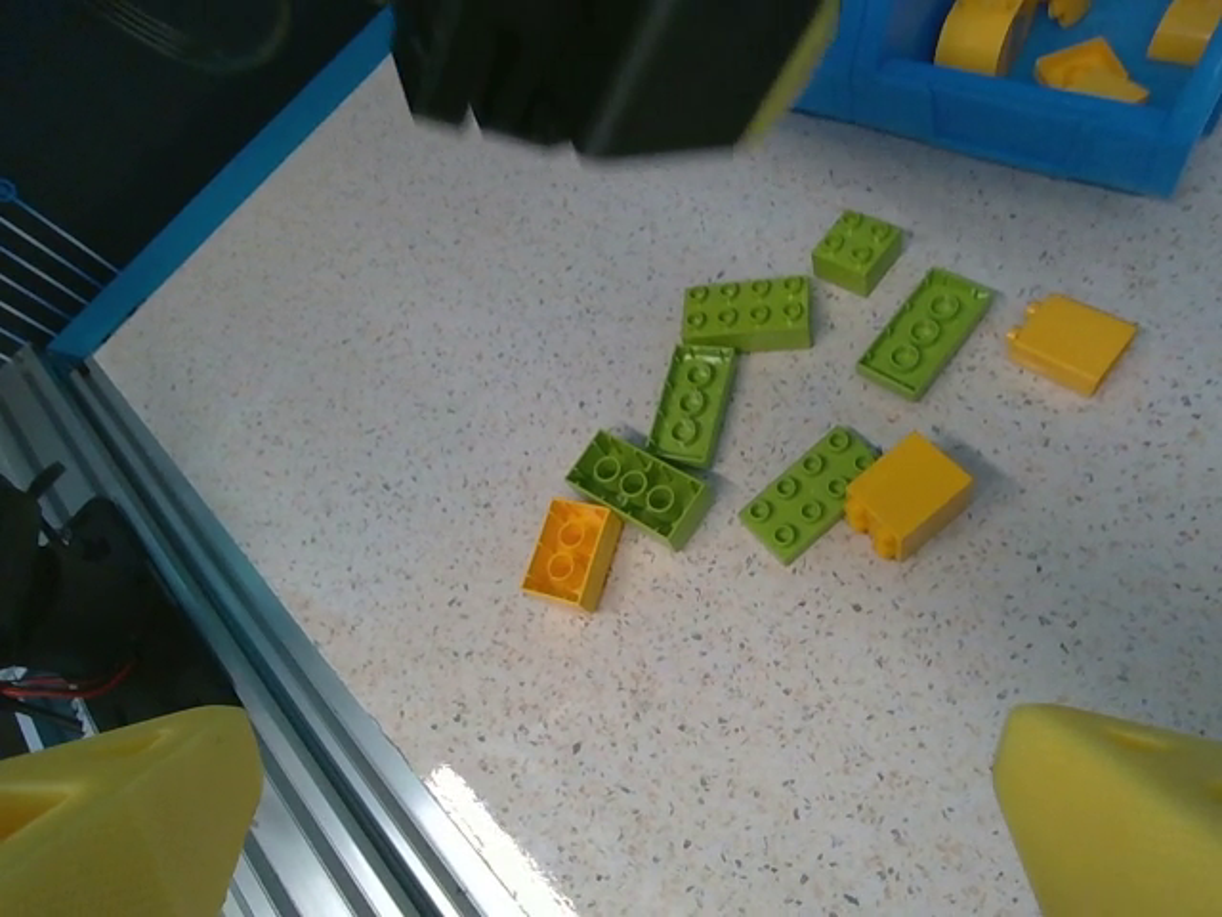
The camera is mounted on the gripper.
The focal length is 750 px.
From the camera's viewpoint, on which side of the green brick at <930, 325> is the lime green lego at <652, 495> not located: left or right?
right
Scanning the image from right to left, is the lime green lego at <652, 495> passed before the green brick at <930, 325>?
no
